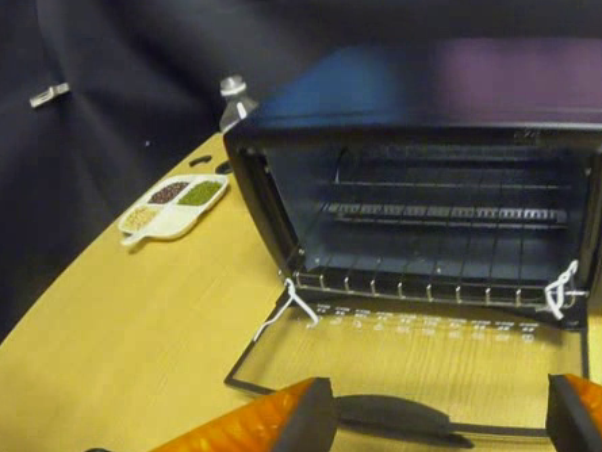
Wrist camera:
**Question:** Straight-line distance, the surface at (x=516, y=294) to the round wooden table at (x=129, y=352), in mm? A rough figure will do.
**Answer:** 396

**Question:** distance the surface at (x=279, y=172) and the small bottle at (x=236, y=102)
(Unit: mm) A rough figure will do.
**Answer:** 182

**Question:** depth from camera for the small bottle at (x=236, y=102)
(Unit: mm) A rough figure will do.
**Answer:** 490

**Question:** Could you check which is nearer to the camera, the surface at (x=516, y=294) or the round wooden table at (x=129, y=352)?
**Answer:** surface at (x=516, y=294)

